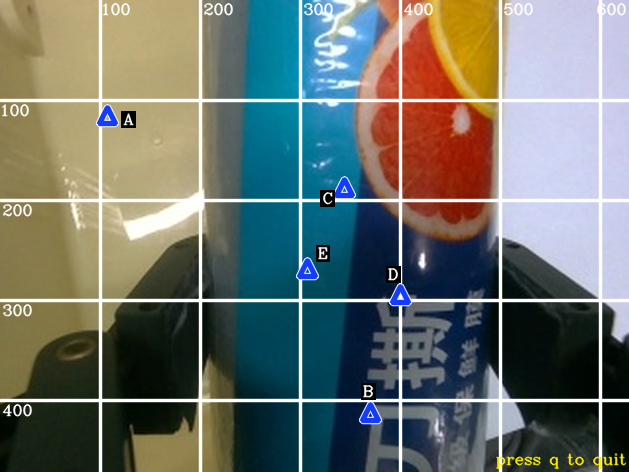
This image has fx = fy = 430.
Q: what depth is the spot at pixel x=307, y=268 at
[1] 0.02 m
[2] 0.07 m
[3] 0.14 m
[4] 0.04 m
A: [2] 0.07 m
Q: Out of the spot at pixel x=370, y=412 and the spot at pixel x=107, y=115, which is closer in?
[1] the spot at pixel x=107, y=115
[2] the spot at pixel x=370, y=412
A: [2] the spot at pixel x=370, y=412
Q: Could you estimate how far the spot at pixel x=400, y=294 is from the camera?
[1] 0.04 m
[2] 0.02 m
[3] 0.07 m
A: [3] 0.07 m
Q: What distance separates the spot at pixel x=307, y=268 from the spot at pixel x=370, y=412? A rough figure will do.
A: 0.03 m
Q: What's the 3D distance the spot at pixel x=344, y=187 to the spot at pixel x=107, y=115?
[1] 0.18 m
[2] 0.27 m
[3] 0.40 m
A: [2] 0.27 m
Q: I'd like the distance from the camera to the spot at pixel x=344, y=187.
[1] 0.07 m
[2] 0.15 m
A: [1] 0.07 m
